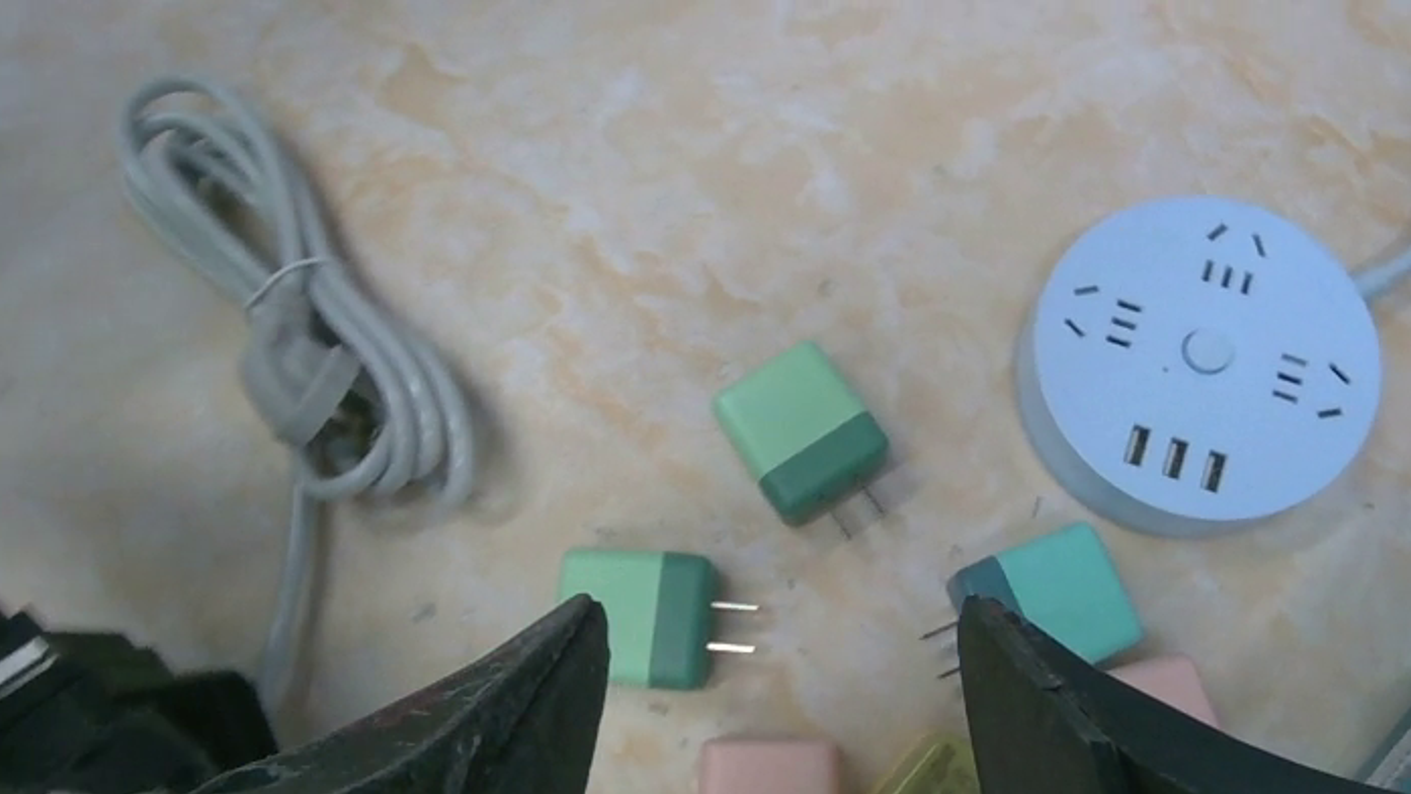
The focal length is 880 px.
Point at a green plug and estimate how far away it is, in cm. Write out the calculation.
Pixel: (802, 430)
Endpoints: (760, 367), (845, 495)
Size in pixels = √((845 − 760)² + (495 − 367)²) = 154 px
True size ≈ 4.9 cm
Distance from the camera = focal length × true size ÷ size in pixels = 880 × 4.9 ÷ 154 = 28.0 cm
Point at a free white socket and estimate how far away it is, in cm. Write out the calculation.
Pixel: (1195, 353)
Endpoints: (1042, 292), (1359, 450)
Size in pixels = √((1359 − 1042)² + (450 − 292)²) = 354 px
True size ≈ 10.7 cm
Distance from the camera = focal length × true size ÷ size in pixels = 880 × 10.7 ÷ 354 = 26.6 cm
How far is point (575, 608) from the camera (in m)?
0.13
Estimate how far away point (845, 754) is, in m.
0.28
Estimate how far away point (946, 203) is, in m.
0.32
